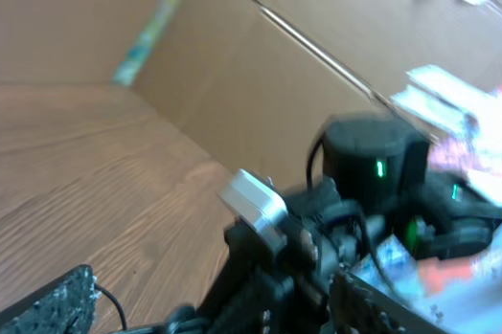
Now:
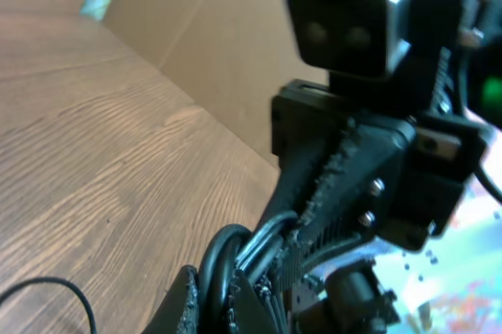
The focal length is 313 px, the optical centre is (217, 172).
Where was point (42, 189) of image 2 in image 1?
[80, 241]
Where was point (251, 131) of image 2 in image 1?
hidden
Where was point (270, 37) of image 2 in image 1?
[280, 102]
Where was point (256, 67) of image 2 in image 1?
[267, 127]
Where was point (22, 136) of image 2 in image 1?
[64, 194]
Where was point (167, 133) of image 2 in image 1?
[186, 188]
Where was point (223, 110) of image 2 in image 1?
[237, 166]
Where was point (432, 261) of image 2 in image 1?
[438, 317]
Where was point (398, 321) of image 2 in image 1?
out of view
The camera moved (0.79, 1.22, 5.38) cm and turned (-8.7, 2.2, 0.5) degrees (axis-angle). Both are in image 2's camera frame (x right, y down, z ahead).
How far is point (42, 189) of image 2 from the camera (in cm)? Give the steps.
In image 1: (80, 241)
Lens distortion: small
With the camera's turn undone = (80, 241) rotated by (8.7, -2.2, -0.5) degrees = (69, 194)
Parallax in x = 69 - 42 = 27 px
Pixels from centre = 69 - 217 = -148 px
Depth = (focal length · move right - pixels from centre · move ahead) / parallax = (313 · 0.79 - (-148) · 5.38) / 27 = (247.27 - (-796.24)) / 27 = 1043.51 / 27 = 38.6 cm
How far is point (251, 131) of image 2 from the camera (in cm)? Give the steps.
In image 1: hidden, so can't triangulate
Depth by eye ≈ 91.9 cm
